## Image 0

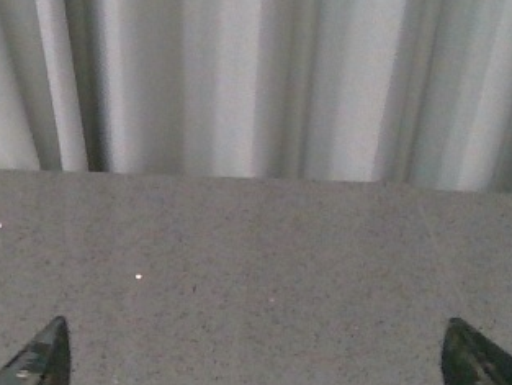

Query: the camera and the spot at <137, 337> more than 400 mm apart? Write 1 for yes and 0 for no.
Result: 1
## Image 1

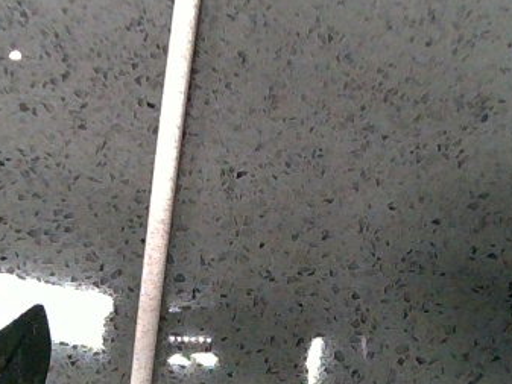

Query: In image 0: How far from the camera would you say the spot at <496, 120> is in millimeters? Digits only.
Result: 695
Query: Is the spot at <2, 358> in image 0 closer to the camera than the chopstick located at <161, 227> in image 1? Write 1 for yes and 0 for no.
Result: 0
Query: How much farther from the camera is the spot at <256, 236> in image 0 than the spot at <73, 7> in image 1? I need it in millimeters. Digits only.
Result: 444
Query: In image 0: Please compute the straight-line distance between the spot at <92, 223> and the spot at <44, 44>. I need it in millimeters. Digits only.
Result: 181
